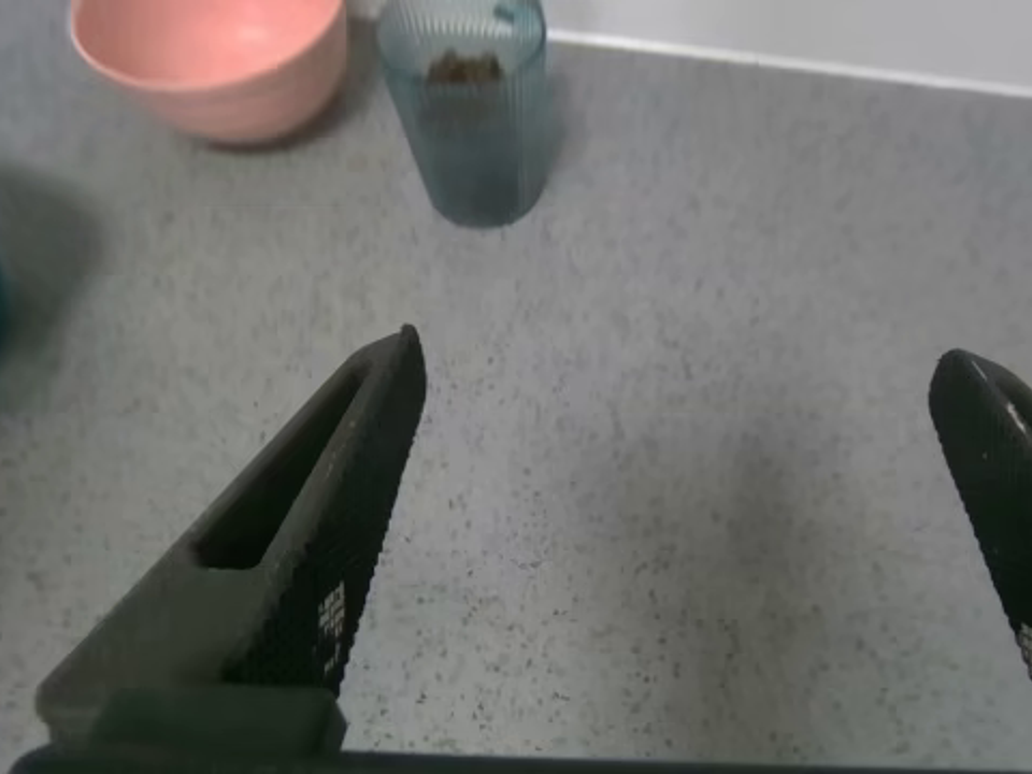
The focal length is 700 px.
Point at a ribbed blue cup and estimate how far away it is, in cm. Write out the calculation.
Position in the image: (476, 125)
Edges: (401, 116), (549, 107)
Apparent size = sqrt((549 - 401)**2 + (116 - 107)**2) = 148 px
True size ~ 7.8 cm
Distance = focal length * true size / apparent size = 700 * 7.8 / 148 = 36.9 cm
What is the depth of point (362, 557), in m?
0.09
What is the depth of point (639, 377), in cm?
37.2
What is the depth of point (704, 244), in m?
0.42
